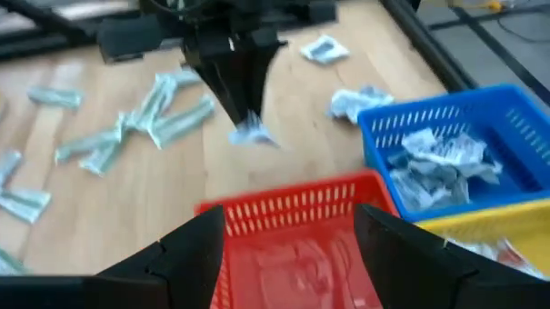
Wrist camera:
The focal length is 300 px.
State whether the red tray at 294,283 lies to the right or left of the yellow tray at 516,223 as seen in the image.
(A) left
(B) right
(A)

Take the red tray at 294,283 as the reference point: in the frame, is the yellow tray at 516,223 up or down from it?
(A) up
(B) down
(A)

After a forward step of 0.04 meters, would the gripper's fingertips sit beyond the yellow tray at 516,223?
(A) Yes
(B) No
(B)

